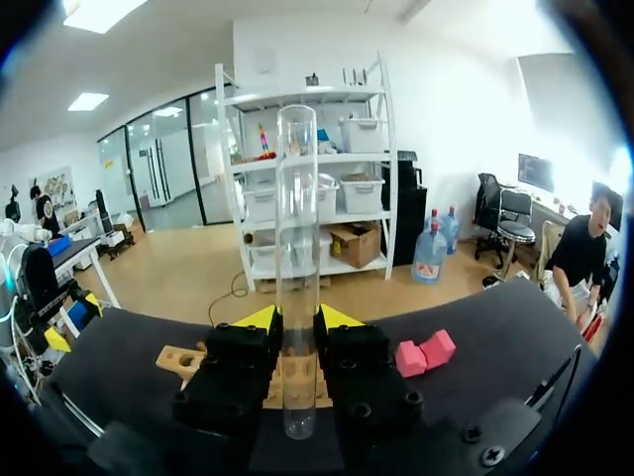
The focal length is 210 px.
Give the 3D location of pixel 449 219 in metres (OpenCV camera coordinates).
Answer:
(1.428, -0.111, 1.710)

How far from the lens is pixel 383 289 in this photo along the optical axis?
60.18 inches

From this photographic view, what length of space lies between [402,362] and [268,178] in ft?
5.797

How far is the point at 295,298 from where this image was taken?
8.9cm

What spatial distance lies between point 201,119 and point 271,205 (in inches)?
101.48

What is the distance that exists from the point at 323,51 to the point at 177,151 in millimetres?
2893

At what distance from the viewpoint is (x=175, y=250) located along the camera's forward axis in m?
2.555

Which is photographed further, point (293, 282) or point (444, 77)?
point (444, 77)

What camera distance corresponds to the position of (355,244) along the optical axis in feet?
4.894

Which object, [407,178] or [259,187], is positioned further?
[407,178]

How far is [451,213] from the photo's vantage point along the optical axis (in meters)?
1.731

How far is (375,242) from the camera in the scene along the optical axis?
5.212ft

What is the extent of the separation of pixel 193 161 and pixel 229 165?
89.83 inches

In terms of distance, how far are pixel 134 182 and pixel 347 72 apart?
4.234 meters

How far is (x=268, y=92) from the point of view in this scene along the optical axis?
1.167m

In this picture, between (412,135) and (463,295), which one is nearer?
(463,295)

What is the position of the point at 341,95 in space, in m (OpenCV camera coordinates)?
(0.274, -1.005, 1.307)

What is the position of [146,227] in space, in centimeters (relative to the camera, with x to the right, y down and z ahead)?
(-330.5, -7.0, 347.0)

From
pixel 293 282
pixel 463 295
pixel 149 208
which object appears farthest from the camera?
pixel 149 208

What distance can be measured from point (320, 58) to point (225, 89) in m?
1.738

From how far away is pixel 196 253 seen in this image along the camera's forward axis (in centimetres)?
245.2

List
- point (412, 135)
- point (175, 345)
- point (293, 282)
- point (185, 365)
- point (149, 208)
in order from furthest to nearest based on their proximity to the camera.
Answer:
point (149, 208) > point (412, 135) > point (175, 345) > point (185, 365) > point (293, 282)

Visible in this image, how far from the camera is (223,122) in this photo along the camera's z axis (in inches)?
46.89
